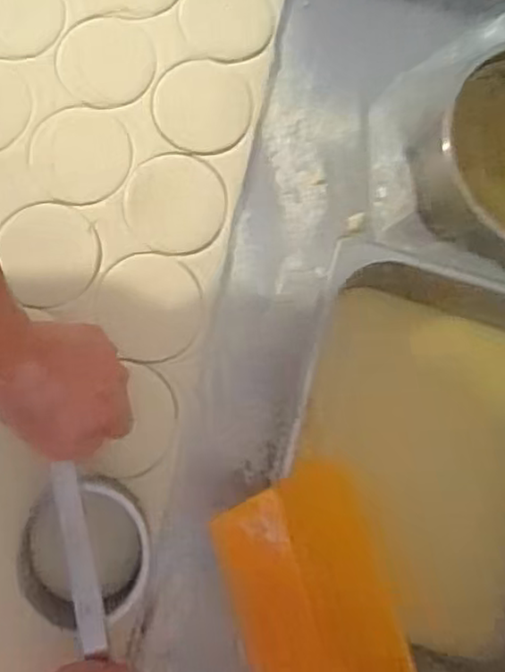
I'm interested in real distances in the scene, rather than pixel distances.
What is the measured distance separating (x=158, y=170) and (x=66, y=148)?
0.092 meters

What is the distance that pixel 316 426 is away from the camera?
2.577 ft

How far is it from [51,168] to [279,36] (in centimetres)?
27.2

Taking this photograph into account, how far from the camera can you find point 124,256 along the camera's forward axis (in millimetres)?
604

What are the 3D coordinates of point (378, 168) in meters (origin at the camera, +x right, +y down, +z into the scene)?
(0.121, -0.167, 0.634)

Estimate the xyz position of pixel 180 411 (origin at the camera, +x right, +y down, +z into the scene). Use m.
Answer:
(-0.067, 0.060, 0.609)

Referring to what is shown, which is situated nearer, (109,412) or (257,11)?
(109,412)

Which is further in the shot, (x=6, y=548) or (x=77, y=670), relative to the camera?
(x=6, y=548)

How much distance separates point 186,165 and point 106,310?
0.519 ft

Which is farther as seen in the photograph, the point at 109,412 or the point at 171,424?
the point at 171,424

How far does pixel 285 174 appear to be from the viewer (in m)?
0.640

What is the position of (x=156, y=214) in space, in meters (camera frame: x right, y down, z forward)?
(-0.092, -0.118, 0.609)

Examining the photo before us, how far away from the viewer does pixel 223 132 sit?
624 mm

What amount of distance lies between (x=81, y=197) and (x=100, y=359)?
0.553ft

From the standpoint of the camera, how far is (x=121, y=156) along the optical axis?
0.604 meters

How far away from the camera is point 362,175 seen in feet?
2.096

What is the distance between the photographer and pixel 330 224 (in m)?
0.645

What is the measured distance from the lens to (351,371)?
78.4 centimetres

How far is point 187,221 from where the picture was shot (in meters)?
0.614

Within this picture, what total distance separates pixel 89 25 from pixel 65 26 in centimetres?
2.5

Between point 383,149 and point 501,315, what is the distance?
0.604 ft
